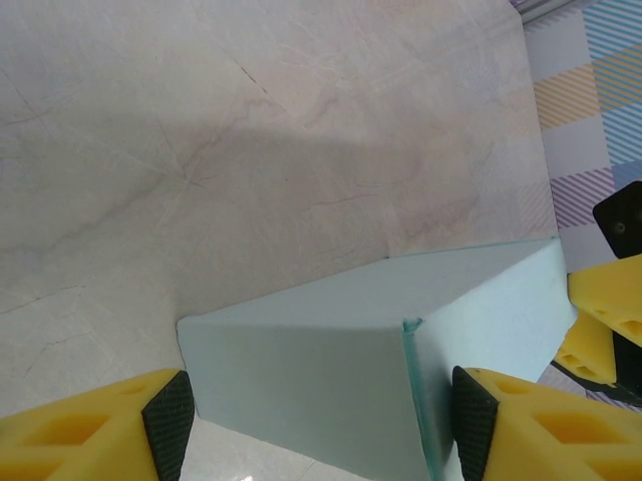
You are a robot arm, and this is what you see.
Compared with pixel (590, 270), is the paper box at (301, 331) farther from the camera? no
